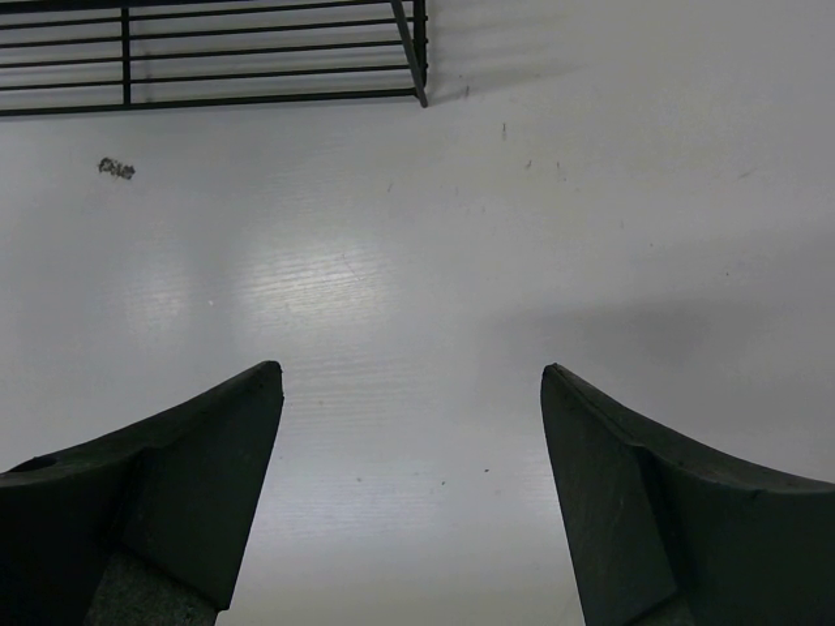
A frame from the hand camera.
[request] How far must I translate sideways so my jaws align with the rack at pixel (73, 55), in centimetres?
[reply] Maybe 25.8cm to the left.
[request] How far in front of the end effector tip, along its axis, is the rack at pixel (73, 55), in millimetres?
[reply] 299mm in the pointing direction.
